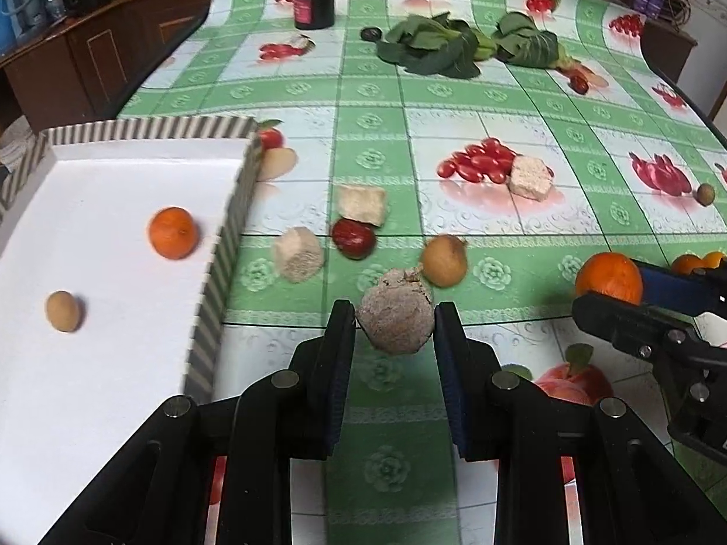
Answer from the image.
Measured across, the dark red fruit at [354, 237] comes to 2.7 cm.
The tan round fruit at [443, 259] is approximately 2.6 cm in width.
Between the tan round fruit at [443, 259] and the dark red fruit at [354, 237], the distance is 5.1 cm.
